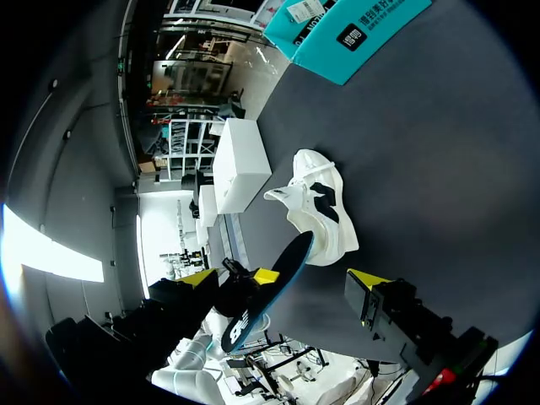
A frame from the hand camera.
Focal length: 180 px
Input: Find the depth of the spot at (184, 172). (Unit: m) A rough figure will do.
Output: 4.2
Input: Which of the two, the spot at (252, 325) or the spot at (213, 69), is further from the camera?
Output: spot at (213, 69)
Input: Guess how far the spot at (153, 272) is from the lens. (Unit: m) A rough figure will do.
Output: 3.4
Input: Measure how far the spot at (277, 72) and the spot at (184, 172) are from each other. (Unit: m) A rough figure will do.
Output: 3.6
